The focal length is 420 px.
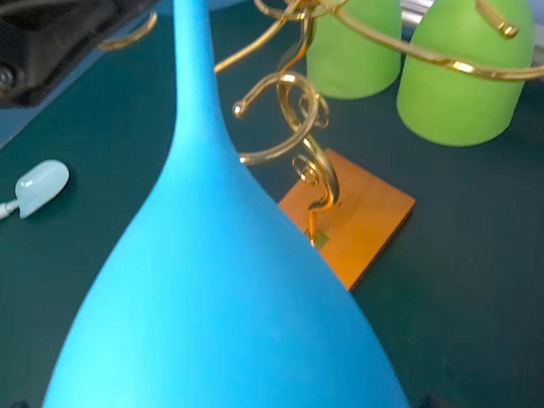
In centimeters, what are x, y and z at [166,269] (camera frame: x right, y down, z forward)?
(-1.8, 1.0, 7.1)

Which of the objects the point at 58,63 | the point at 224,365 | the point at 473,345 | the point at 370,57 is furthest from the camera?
the point at 473,345

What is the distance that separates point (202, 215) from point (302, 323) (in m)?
0.024

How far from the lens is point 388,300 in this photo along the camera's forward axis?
1.534ft

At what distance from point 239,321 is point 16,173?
2.251ft

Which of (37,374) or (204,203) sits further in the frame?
(37,374)

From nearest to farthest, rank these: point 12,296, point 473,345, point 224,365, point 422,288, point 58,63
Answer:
point 224,365
point 58,63
point 473,345
point 422,288
point 12,296

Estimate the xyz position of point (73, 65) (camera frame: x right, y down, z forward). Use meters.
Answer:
(-0.066, -0.043, 0.130)

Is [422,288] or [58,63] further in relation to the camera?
[422,288]

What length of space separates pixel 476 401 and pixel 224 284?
0.422 metres

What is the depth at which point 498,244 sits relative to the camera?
48.4 centimetres

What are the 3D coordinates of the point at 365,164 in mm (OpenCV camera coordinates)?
(113, -48, 549)

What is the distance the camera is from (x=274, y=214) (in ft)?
0.274

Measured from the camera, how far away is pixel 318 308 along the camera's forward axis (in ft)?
0.243

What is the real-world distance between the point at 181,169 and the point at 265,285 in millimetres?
27

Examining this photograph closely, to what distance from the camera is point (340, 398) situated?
6.7 centimetres

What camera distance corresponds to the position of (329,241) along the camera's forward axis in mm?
486

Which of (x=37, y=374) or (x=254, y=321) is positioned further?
(x=37, y=374)

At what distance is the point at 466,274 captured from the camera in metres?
0.472

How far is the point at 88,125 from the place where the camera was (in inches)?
25.61

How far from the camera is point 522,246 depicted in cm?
48.0

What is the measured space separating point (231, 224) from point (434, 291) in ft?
1.419

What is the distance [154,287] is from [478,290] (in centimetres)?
45.7
